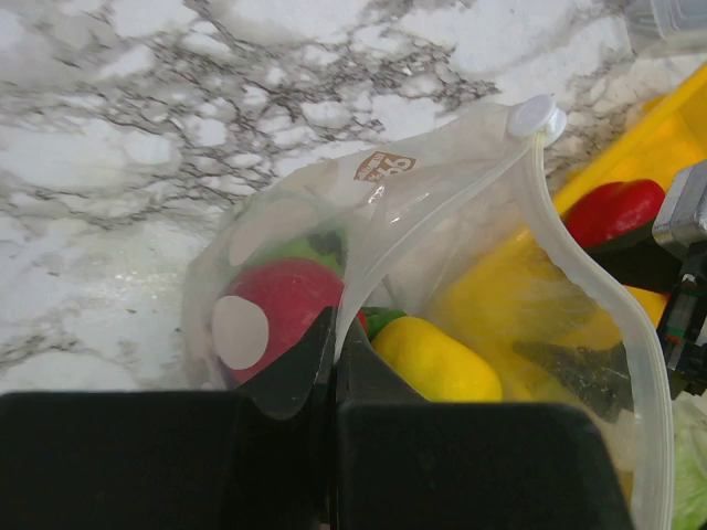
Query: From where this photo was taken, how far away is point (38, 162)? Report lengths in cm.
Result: 28.7 centimetres
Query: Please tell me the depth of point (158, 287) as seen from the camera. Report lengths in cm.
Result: 30.1 centimetres
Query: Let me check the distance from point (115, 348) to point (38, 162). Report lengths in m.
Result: 0.135 metres
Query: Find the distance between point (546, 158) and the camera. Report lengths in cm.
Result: 39.8 centimetres
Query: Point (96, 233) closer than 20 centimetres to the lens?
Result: no
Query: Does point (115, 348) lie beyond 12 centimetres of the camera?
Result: yes
